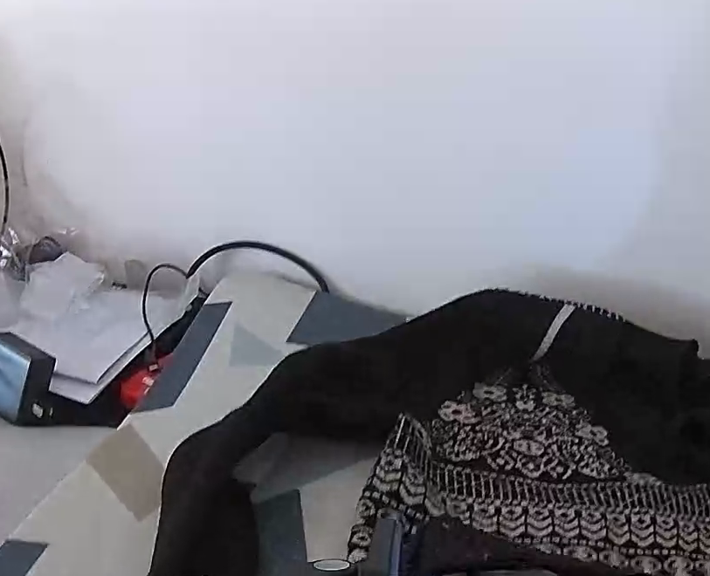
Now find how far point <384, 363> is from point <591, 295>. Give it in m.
0.220 metres.
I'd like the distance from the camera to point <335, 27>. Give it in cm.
52.5 centimetres.
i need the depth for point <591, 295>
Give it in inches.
22.3 inches.
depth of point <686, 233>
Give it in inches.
20.6 inches.
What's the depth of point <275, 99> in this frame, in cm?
56.1 centimetres.
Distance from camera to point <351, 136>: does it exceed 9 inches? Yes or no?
Yes.
